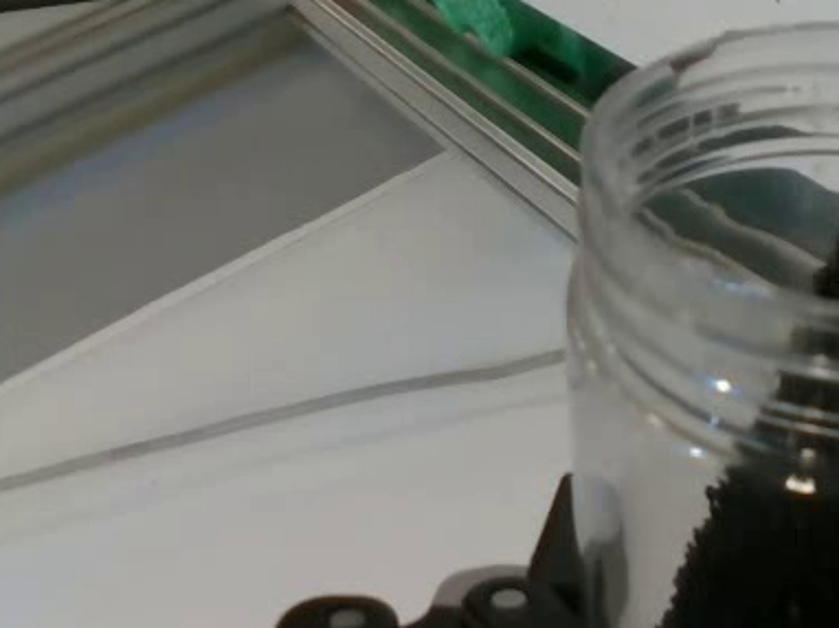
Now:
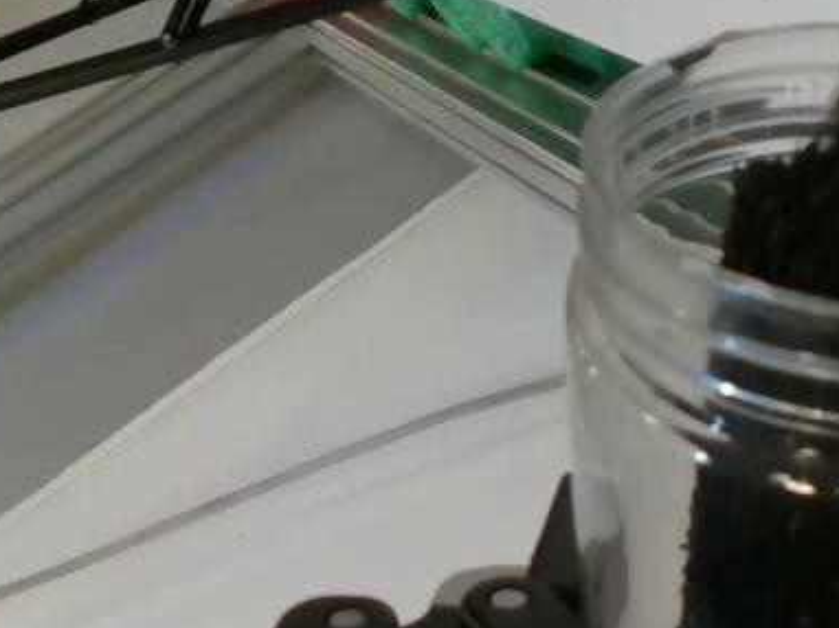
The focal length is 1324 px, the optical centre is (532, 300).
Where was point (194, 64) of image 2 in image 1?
[171, 4]
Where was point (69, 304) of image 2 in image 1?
[4, 228]
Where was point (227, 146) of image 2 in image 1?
[190, 92]
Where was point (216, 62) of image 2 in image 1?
[193, 5]
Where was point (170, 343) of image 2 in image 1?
[104, 282]
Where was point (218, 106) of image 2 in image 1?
[186, 51]
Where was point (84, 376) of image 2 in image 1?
[10, 303]
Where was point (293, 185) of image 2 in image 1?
[252, 141]
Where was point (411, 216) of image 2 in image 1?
[369, 189]
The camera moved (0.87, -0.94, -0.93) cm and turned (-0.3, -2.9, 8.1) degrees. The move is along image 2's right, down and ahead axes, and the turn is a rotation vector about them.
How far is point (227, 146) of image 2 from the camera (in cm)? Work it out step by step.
Same point in image 1: (190, 92)
Lens distortion: small
With the camera's turn undone = (190, 92) rotated by (0.3, 2.9, -8.1) degrees = (234, 133)
Shift in y = 133 − 146 = -13 px
Pixels from centre = 133 − 300 = -167 px
Depth = (focal length × move down − pixels from centre × move ahead) ÷ shift = (1324 × (-0.94) − (-167) × (-0.93)) ÷ (-13) = (-1244.56 − 155.31) ÷ (-13) = -1399.87 ÷ (-13) = 107.7 cm
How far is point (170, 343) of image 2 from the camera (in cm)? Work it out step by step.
Same point in image 1: (104, 282)
Lens distortion: small
With the camera's turn undone = (104, 282) rotated by (0.3, 2.9, -8.1) degrees = (178, 330)
Shift in y = 330 − 343 = -13 px
Pixels from centre = 330 − 300 = 30 px
Depth = (focal length × move down − pixels from centre × move ahead) ÷ shift = (1324 × (-0.94) − 30 × (-0.93)) ÷ (-13) = (-1244.56 − (-27.9)) ÷ (-13) = -1216.66 ÷ (-13) = 93.6 cm
